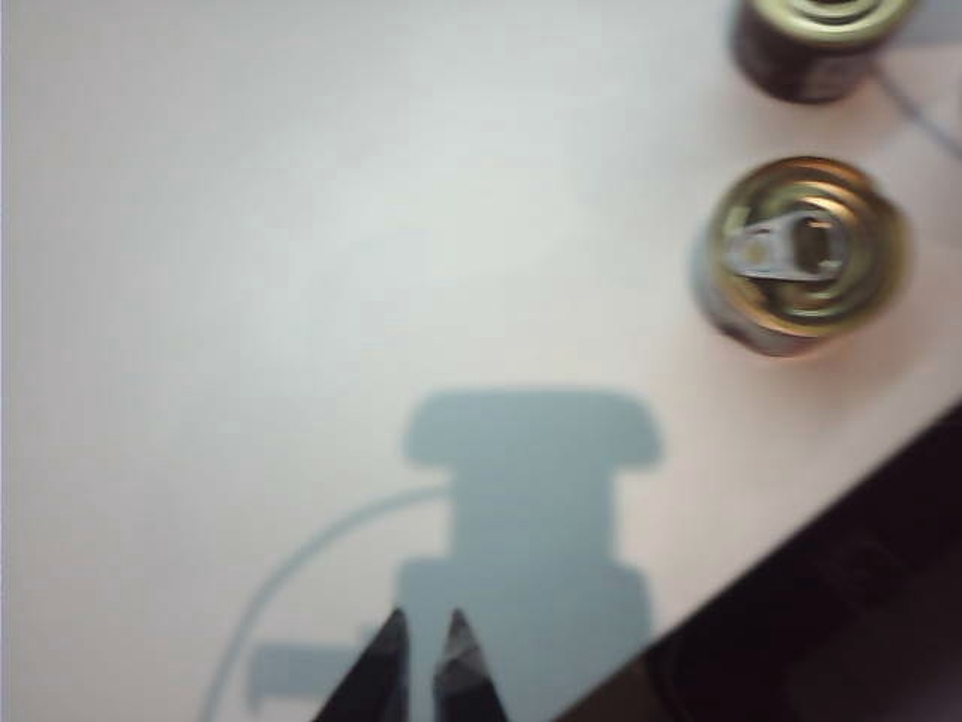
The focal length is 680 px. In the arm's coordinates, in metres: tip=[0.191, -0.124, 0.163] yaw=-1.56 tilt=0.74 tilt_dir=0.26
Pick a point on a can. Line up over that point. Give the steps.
Can: at (803, 248)
Spot straight below the gripper: (556, 563)
Error right in the picture: about 0.076 m
Error up in the picture: about 0.093 m
Picture right, in the arm's axes = (cos(yaw), sin(yaw)) = (cos(-1.56), sin(-1.56)) = (0.011, -1.000)
Picture up, in the arm's axes = (-sin(yaw), cos(yaw)) = (1.000, 0.011)
Move = error right * picture right + error up * picture up = 0.076 * (0.011, -1.000) + 0.093 * (1.000, 0.011) = (0.094, -0.075) m
Goal = tip + move = (0.191, -0.124) + (0.094, -0.075) = (0.285, -0.199) m
Distance to move = sqrt(0.094^2 + (-0.075)^2) = 0.120 m
Lined up already (within 0.02 m)? 0.120 >= 0.02, so no
